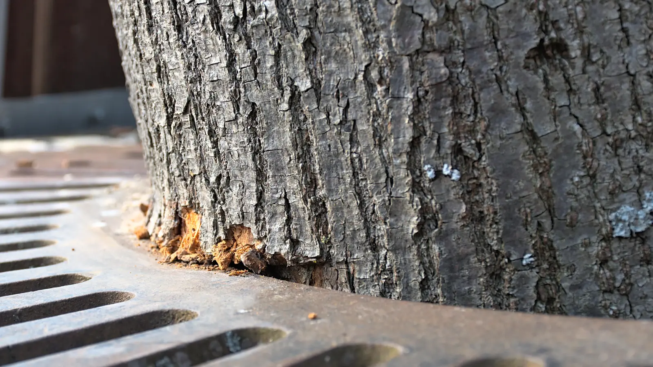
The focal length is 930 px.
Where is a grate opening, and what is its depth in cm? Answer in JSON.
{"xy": [503, 362], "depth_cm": 39.7}
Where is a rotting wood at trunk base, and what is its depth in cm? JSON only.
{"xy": [218, 253], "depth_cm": 54.2}
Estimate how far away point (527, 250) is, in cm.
47.7
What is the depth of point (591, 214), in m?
0.47
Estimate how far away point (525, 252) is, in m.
0.48
